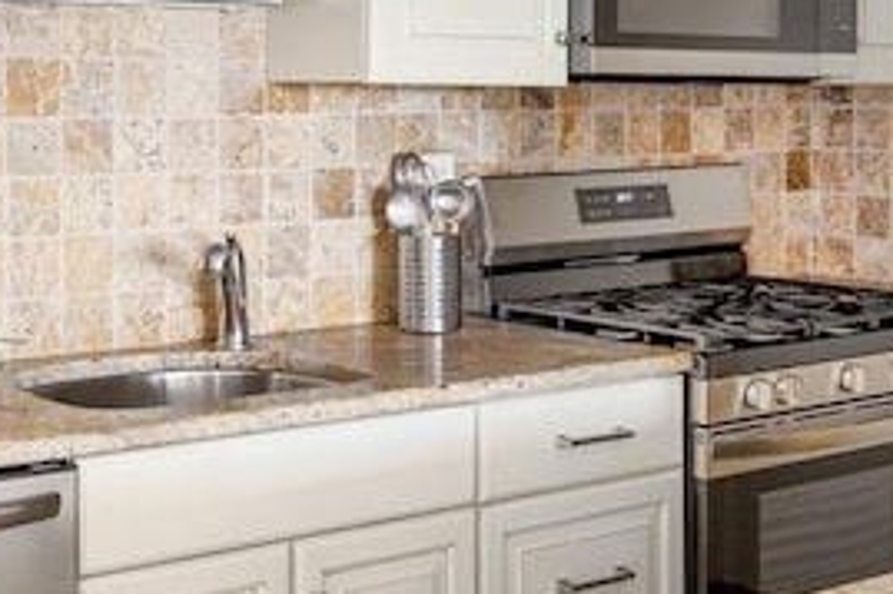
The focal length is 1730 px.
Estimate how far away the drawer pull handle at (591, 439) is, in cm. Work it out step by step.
Edge pixels: (557, 443), (635, 432)
Real size ≈ 13.1 cm
Size in pixels = √((635 − 557)² + (443 − 432)²) = 79 px
Distance = focal length × real size / size in pixels = 1730 × 13.1 / 79 = 286.9 cm
